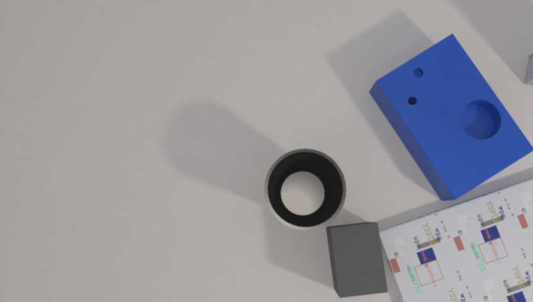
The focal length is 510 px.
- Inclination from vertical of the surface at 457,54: 90 deg
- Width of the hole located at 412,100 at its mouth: 0.009 m
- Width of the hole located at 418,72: 0.010 m
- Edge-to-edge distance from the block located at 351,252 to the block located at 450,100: 0.080 m
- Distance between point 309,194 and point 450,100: 0.177 m
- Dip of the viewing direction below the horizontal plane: 82 deg
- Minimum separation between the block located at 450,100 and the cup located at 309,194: 0.090 m
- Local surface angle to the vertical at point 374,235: 90 deg
